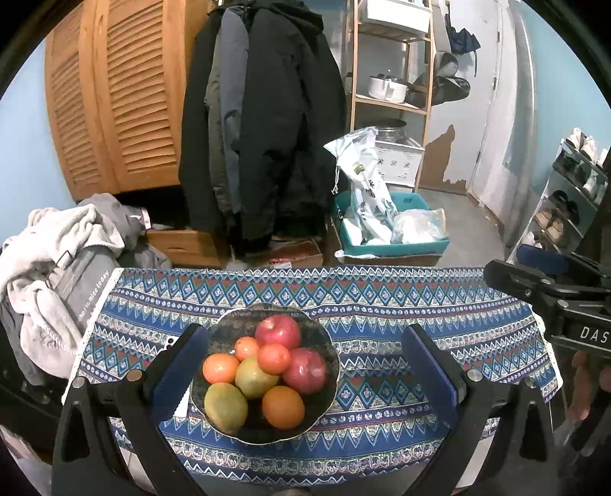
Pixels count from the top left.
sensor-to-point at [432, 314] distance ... 447 mm
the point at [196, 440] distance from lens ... 251 mm
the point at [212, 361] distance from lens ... 322 mm
